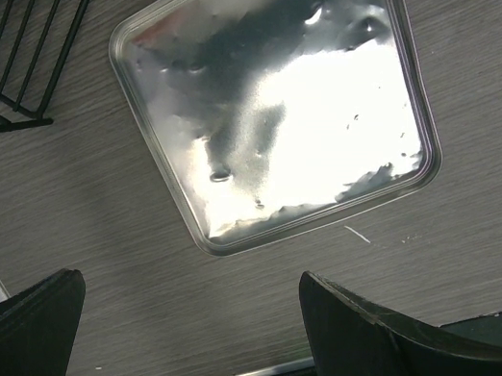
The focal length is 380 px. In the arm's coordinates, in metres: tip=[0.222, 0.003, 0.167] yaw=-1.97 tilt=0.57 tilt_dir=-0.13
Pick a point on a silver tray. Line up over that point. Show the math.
Silver tray: at (280, 108)
Where the gripper would land: (225, 190)
Offset right in the image ≈ 0.037 m
Offset up in the image ≈ 0.061 m
Image right, in the arm's axes = (cos(yaw), sin(yaw)) = (cos(-1.97), sin(-1.97)) = (-0.389, -0.921)
Image up, in the arm's axes = (-sin(yaw), cos(yaw)) = (0.921, -0.389)
Move = offset right * image right + offset up * image up = 0.037 * (-0.389, -0.921) + 0.061 * (0.921, -0.389) = (0.042, -0.058) m
Goal = tip + move = (0.222, 0.003) + (0.042, -0.058) = (0.264, -0.055) m
Distance to move = sqrt(0.042^2 + (-0.058)^2) = 0.072 m
Lined up already (within 0.02 m)? 0.072 >= 0.02, so no
